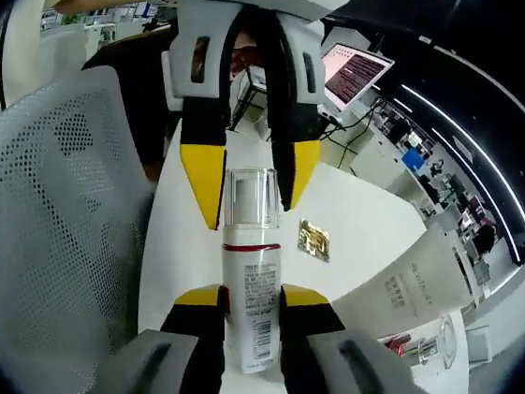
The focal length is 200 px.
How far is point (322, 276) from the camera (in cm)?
26.5
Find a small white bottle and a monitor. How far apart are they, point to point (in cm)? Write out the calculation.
Small white bottle: pixel (252, 247), depth ≈ 9.4 cm
Monitor: pixel (354, 69), depth ≈ 44.2 cm
Offset in the image plane ≈ 50.6 cm
Depth offset = 44.2 − 9.4 = 34.8 cm
Total distance = √(offset in the image plane² + depth offset²) = √(50.6² + 34.8²) = 61.4 cm
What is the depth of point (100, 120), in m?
0.13
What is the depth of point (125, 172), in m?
0.19
